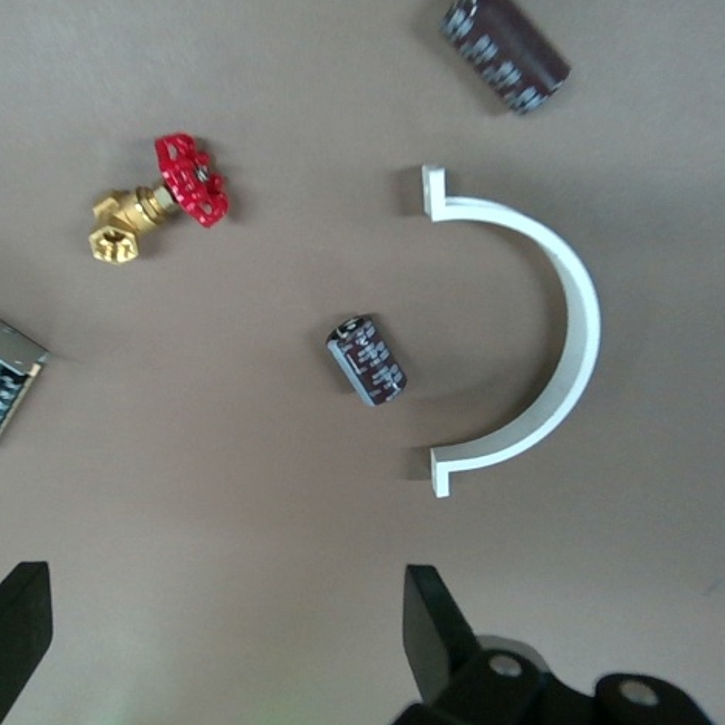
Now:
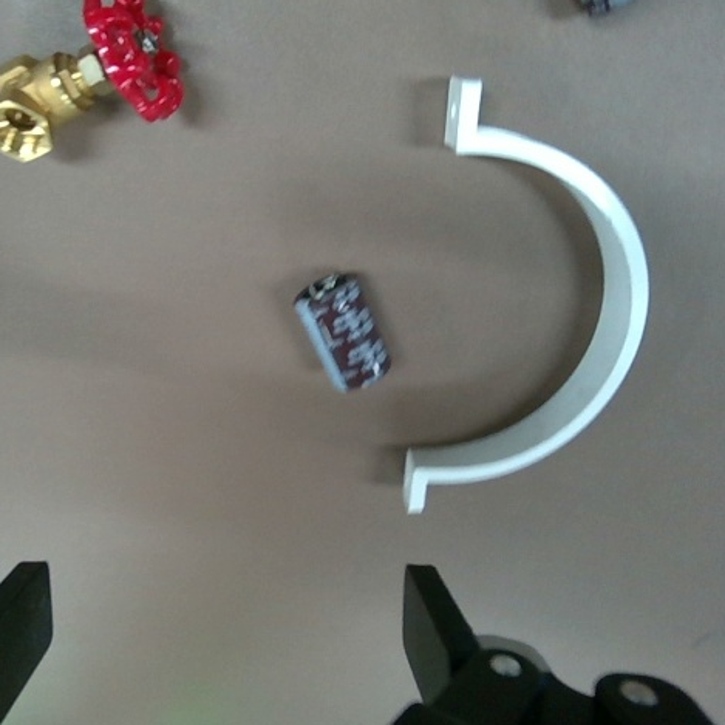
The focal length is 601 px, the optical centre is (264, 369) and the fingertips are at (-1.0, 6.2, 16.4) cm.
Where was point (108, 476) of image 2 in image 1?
[191, 498]
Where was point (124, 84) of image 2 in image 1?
[189, 206]
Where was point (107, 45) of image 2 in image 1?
[176, 183]
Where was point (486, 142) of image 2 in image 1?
[454, 210]
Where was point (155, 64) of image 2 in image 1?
[207, 187]
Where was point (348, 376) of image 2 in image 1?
[374, 394]
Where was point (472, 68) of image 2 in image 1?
[438, 156]
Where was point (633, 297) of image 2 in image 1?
[586, 311]
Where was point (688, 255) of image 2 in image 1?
[628, 273]
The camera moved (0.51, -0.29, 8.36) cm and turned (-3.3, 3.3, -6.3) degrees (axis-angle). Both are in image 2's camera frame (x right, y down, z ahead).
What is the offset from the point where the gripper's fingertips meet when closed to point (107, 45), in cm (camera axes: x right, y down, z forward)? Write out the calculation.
Same point in image 1: (176, 183)
Lens distortion: small
Without the rotation = (176, 183) rotated by (3.3, -3.3, 6.3) degrees = (162, 132)
Disparity in y = 132 - 45 = 87 px
Pixels from centre = 132 - 369 = -237 px
Depth = (focal length · move down - pixels from centre · move ahead) / disparity = (601 · (-0.29) - (-237) · 8.36) / 87 = (-174.29 - (-1981.32)) / 87 = 1807.03 / 87 = 20.8 cm
Right of the camera = (x - centre x) · depth / focal length = (107 - 264) · 20.8 / 601 = -5.4 cm
Down from the camera = (y - centre y) · depth / focal length = (45 - 369) · 20.8 / 601 = -11.2 cm
From the fingertips = (right, down, depth) - fingertips = (-5.4, -11.2, 20.8) - (-1.0, 6.2, 16.4) = (-4.4, -17.4, 4.4) cm
If I closed now, would that point be between the fingertips? no
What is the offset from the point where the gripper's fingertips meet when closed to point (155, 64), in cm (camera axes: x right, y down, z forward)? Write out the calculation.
Same point in image 1: (207, 187)
Lens distortion: small
Without the rotation = (207, 187) rotated by (3.3, -3.3, 6.3) degrees = (193, 140)
Disparity in y = 140 - 64 = 76 px
Pixels from centre = 140 - 369 = -229 px
Depth = (focal length · move down - pixels from centre · move ahead) / disparity = (601 · (-0.29) - (-229) · 8.36) / 76 = (-174.29 - (-1914.44)) / 76 = 1740.15 / 76 = 22.9 cm
Right of the camera ≈ -4.2 cm
Down from the camera ≈ -11.8 cm
From the fingertips = (right, down, depth) - fingertips = (-4.2, -11.8, 22.9) - (-1.0, 6.2, 16.4) = (-3.2, -18.0, 6.5) cm
If I closed now, would that point be between the fingertips? no
